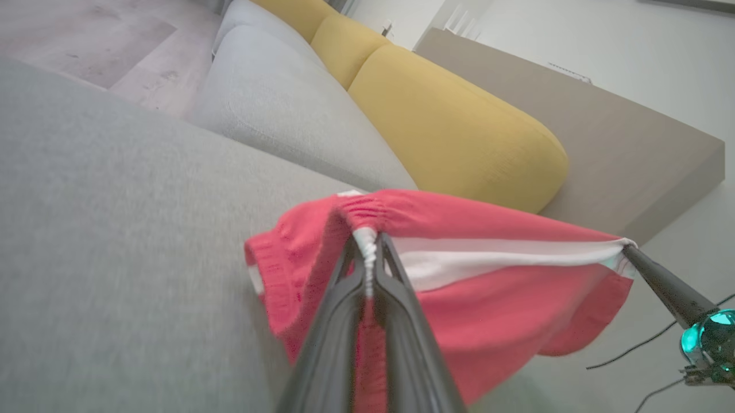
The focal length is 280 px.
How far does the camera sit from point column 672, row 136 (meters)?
about 0.691 meters

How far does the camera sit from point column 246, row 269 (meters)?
about 0.193 meters

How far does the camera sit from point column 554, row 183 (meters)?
about 0.800 meters

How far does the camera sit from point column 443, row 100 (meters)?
about 0.930 meters

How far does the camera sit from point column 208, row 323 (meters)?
about 0.153 meters

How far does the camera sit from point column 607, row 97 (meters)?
about 0.838 meters

